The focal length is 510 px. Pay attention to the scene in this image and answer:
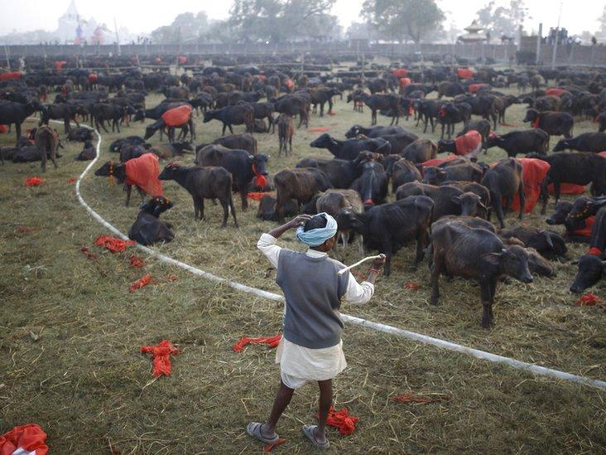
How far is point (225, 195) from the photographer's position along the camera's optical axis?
10538mm

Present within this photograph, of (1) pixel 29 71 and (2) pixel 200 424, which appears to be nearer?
(2) pixel 200 424

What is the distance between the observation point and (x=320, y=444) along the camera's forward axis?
4551mm

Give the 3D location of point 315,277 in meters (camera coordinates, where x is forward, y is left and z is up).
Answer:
(3.87, -0.09, -0.37)

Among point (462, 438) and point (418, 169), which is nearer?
point (462, 438)

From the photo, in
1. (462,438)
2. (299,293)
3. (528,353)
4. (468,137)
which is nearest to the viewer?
(299,293)

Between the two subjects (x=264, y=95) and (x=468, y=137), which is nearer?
(x=468, y=137)

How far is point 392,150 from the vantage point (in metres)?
14.5

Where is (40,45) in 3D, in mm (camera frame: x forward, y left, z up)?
(74368, 36527, 25502)

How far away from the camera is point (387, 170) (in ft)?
39.2

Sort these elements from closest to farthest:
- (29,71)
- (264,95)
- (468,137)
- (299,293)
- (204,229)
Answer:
(299,293) → (204,229) → (468,137) → (264,95) → (29,71)

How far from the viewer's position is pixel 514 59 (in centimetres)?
5594

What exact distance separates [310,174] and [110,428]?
6987 mm

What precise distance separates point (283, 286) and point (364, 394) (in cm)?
201

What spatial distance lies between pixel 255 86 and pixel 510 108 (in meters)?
14.7

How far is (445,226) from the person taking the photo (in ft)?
23.6

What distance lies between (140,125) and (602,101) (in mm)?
20946

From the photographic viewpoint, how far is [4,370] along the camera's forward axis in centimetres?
601

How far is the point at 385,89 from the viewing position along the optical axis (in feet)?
98.7

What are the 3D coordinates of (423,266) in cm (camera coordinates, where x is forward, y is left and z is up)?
(851, -203, -65)

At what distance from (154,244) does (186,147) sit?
26.5 ft

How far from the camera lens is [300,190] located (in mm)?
10809

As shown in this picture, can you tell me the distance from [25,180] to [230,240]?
7.81 m
